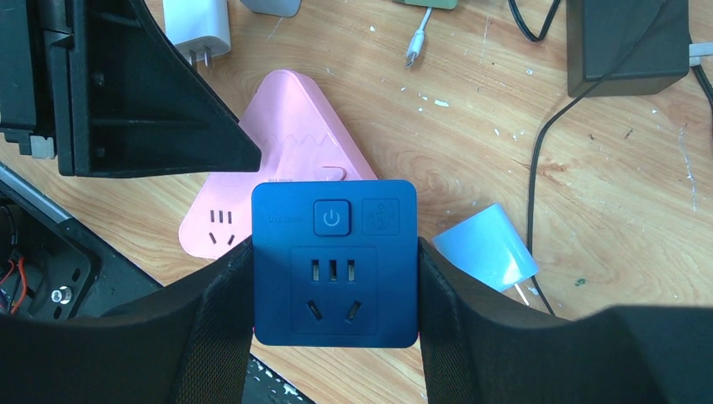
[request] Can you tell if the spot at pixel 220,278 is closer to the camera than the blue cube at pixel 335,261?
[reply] Yes
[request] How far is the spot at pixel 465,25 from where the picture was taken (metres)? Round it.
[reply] Approximately 0.23 m.
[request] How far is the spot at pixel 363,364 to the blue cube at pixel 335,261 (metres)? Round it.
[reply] roughly 0.14 m
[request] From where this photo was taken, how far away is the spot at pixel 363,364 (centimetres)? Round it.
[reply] It's roughly 23 cm from the lens.
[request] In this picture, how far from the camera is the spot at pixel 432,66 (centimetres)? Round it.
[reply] Approximately 23 cm.
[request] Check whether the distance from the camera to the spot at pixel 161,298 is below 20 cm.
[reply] Yes
